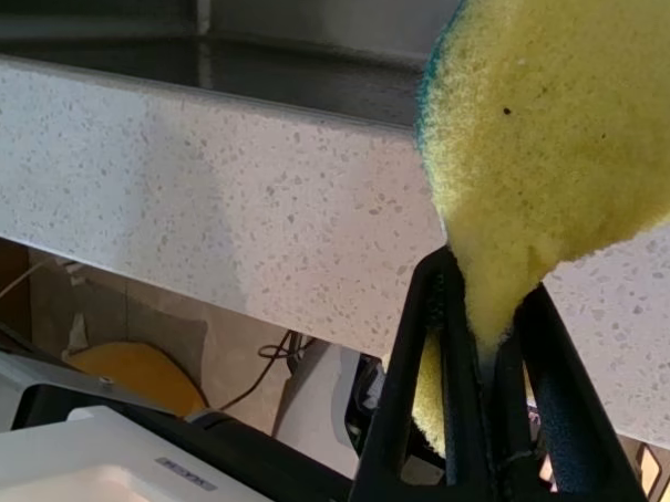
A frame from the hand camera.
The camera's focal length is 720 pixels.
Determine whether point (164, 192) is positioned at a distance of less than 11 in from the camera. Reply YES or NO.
NO
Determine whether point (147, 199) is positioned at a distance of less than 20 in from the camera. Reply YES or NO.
YES
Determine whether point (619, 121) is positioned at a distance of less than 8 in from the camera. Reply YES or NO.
YES
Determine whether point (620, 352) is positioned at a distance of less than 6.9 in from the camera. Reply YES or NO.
NO
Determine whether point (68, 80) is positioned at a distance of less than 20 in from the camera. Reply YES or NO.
YES
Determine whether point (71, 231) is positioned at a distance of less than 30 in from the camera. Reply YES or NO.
YES
